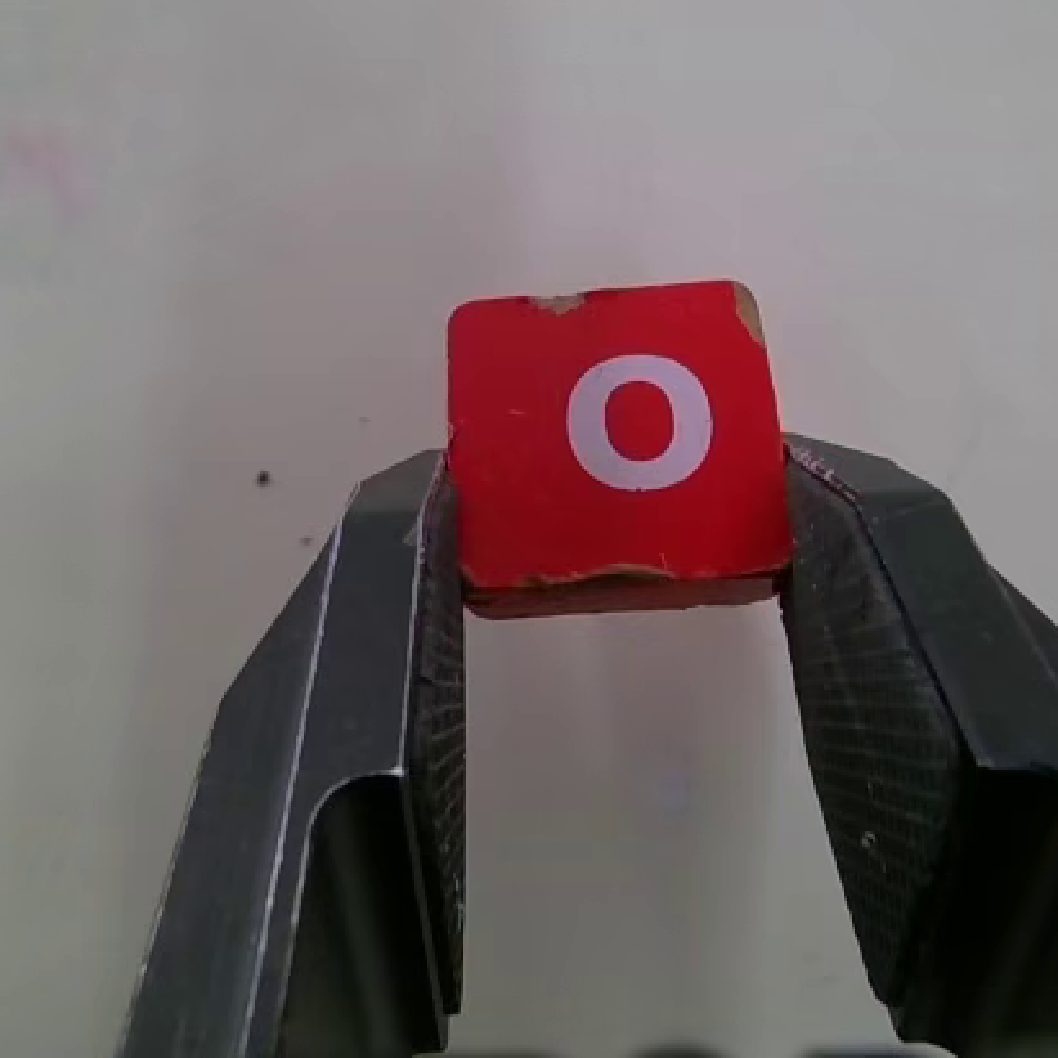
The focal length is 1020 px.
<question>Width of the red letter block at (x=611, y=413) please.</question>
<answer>Approximately 1.2 inches.</answer>
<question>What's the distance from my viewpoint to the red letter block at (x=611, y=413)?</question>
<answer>Roughly 3.9 inches.</answer>
